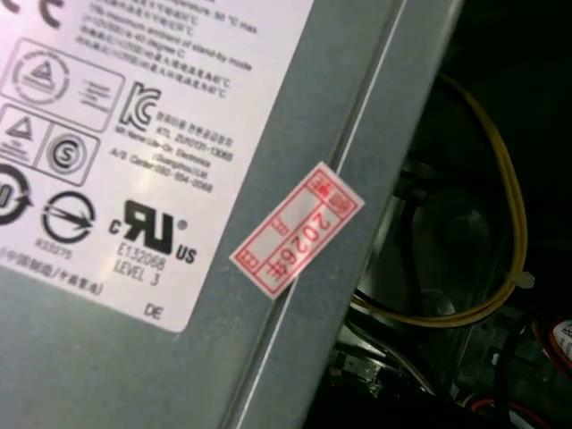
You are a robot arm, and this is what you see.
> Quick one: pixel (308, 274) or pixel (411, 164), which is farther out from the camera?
pixel (411, 164)
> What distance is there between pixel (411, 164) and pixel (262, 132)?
around 17.3 centimetres
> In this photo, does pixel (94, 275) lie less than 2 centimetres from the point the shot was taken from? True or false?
false
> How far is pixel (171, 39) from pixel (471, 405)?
around 18.3 centimetres
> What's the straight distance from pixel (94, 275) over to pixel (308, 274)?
around 2.4 centimetres
